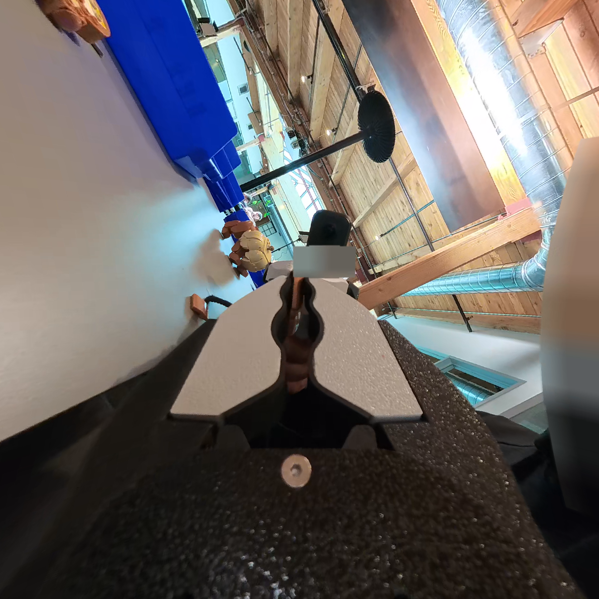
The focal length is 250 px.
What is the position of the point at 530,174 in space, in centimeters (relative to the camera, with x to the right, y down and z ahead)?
(145.0, -78.6, 158.0)

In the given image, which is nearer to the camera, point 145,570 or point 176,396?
point 145,570

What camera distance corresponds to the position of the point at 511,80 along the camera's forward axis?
150.5 cm

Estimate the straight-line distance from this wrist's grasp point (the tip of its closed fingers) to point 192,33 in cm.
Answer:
37.7

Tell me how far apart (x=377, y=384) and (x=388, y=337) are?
0.070ft

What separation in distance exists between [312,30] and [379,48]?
12.484ft

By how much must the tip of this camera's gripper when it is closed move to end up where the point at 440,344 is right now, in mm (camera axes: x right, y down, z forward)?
(1984, 643, 3404)

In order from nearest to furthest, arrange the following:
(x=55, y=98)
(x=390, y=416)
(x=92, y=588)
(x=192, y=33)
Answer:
(x=92, y=588)
(x=390, y=416)
(x=55, y=98)
(x=192, y=33)

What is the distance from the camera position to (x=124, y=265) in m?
0.121

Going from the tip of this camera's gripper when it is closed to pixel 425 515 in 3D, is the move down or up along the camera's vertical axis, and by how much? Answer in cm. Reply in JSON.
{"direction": "down", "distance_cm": 4.8}

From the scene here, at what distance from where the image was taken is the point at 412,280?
1.856 m

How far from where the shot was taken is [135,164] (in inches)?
7.94

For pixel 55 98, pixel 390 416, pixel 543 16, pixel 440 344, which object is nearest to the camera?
pixel 390 416

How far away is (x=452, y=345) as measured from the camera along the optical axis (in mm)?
3318

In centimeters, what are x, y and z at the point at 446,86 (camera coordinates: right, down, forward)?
(122.9, -177.8, 209.5)

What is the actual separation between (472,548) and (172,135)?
17.76 inches

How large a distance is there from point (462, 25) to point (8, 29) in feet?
8.022

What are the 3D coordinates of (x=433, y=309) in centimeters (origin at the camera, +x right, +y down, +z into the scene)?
(262.8, 20.4, 491.7)

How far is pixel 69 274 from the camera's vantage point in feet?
0.283

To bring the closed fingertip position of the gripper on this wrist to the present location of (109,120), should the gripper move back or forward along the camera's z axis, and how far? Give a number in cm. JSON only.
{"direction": "forward", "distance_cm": 4.9}

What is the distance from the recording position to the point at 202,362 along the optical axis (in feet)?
0.250

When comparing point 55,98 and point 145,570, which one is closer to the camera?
point 145,570

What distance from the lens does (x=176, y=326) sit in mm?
144

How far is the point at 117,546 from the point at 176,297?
13.7cm

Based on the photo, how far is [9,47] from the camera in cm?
11.2

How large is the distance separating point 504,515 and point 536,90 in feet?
7.707

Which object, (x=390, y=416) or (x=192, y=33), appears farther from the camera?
(x=192, y=33)
